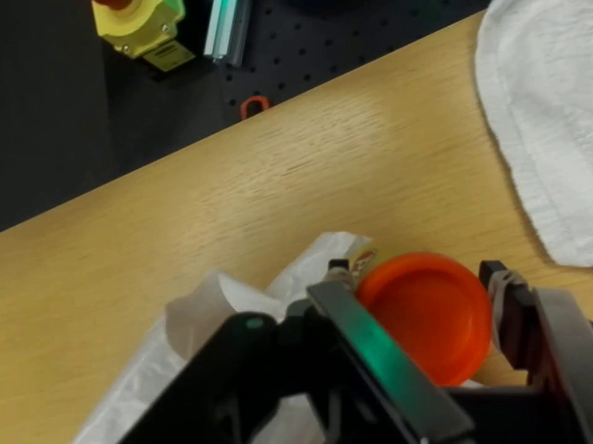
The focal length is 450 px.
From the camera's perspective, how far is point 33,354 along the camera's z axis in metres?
0.408

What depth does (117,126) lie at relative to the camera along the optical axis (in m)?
0.516

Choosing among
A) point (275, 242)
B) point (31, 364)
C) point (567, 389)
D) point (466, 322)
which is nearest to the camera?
point (567, 389)

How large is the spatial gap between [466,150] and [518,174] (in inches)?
1.33

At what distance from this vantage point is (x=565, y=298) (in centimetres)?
12.5

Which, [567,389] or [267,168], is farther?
[267,168]

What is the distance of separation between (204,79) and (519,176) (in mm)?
330

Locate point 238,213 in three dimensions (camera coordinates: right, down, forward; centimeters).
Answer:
(-4.2, -0.6, 33.6)

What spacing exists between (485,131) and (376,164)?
7.1cm

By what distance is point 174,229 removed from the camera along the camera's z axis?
358mm

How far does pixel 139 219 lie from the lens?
0.373m

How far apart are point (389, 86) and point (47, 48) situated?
477 millimetres

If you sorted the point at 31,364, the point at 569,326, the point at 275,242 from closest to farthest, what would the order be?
the point at 569,326, the point at 275,242, the point at 31,364

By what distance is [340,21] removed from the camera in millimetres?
413

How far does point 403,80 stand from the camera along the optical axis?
0.966ft

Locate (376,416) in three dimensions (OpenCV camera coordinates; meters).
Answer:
(0.015, 0.036, 0.083)

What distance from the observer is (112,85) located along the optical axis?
20.73 inches

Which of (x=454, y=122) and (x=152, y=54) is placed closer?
(x=454, y=122)

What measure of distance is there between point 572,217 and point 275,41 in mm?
314

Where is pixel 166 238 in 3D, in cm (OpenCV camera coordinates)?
(-10.0, 1.3, 36.1)

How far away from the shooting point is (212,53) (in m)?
0.443

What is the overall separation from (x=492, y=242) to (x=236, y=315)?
0.637 ft

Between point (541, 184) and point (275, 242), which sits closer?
point (541, 184)
